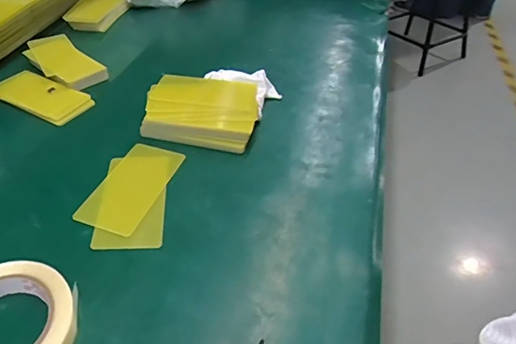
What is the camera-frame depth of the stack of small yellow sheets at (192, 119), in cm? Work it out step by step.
Edge pixels: (146, 99), (258, 119)
Physical size across the view ≈ 15.3 cm
Size in the image = √((258 - 146)² + (119 - 99)²) = 114 px
Focal length ≈ 460 px
Depth = focal length · physical size / size in the image = 460 · 15.3 / 114 = 61.7 cm
